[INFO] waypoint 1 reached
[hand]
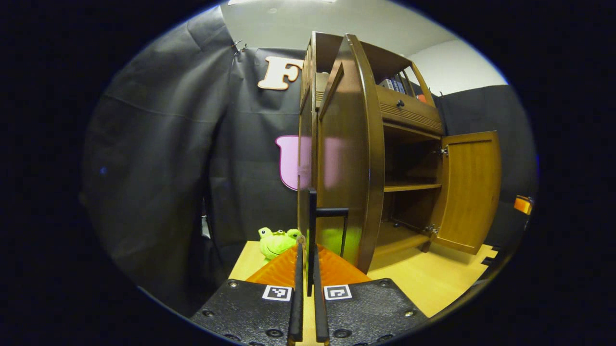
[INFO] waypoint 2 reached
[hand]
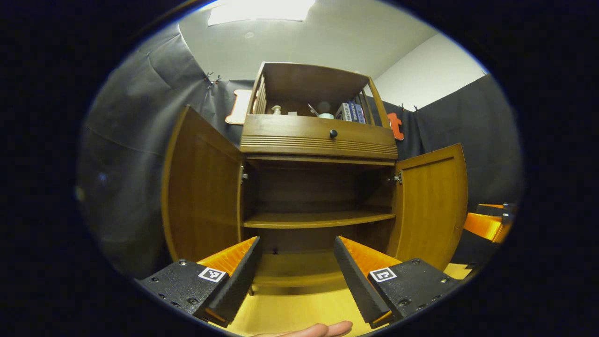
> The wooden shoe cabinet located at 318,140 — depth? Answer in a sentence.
Measured from the camera, the wooden shoe cabinet located at 318,140 is 40.4 centimeters away.
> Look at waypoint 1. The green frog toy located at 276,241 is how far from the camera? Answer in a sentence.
The scene depth at the green frog toy located at 276,241 is 33.5 centimeters.
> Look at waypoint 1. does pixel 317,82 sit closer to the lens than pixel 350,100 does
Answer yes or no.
no
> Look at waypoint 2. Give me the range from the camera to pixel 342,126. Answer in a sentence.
From where the picture was taken, pixel 342,126 is about 42.3 centimeters away.
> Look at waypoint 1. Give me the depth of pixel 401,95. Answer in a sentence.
In camera coordinates, pixel 401,95 has a depth of 36.4 centimeters.
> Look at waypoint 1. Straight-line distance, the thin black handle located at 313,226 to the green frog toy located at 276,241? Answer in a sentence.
The distance separating the thin black handle located at 313,226 and the green frog toy located at 276,241 is roughly 26.4 centimeters.
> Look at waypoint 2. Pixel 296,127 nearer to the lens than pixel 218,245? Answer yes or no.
no
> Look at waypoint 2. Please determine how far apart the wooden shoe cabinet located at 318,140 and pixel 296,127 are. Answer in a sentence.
Going straight from the wooden shoe cabinet located at 318,140 to pixel 296,127 covers 7.6 centimeters.
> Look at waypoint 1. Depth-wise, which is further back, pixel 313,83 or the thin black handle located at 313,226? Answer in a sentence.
Between pixel 313,83 and the thin black handle located at 313,226, the one lying at greater depth is pixel 313,83.
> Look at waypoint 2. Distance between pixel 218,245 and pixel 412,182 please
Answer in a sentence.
The distance of pixel 218,245 from pixel 412,182 is about 52.7 centimeters.
